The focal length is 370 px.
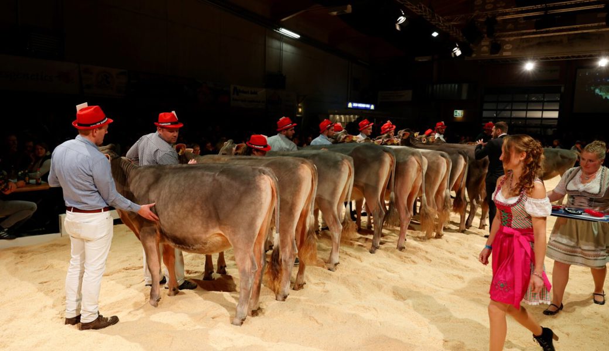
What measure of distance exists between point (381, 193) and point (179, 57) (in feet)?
32.4

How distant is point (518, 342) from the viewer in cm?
322

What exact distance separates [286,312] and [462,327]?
1.69 m

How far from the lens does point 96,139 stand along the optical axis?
3.11 metres

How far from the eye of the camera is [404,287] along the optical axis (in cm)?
446

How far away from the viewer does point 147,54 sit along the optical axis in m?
12.0

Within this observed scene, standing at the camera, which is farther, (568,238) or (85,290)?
(568,238)

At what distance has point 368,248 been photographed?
6.14 metres

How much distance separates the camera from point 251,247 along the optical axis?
332cm

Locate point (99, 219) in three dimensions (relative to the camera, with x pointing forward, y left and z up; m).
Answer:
(3.07, 1.71, -0.37)

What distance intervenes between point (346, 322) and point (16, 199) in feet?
18.9

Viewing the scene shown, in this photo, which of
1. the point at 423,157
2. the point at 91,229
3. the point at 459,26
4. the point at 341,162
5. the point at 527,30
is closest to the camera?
the point at 91,229

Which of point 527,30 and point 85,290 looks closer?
point 85,290

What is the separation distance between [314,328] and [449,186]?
5.08m

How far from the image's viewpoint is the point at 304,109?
18.9m

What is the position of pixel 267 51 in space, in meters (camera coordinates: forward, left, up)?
(16.38, 1.66, 5.52)

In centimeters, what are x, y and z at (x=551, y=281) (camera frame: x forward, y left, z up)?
(493, -331, -142)

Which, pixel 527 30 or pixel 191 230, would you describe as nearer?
pixel 191 230

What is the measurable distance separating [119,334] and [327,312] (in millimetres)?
1895

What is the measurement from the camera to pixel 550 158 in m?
9.70

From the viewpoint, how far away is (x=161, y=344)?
9.95 feet

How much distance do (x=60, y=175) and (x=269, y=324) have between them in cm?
222

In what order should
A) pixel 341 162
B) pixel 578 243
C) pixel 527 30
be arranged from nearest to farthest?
pixel 578 243 → pixel 341 162 → pixel 527 30
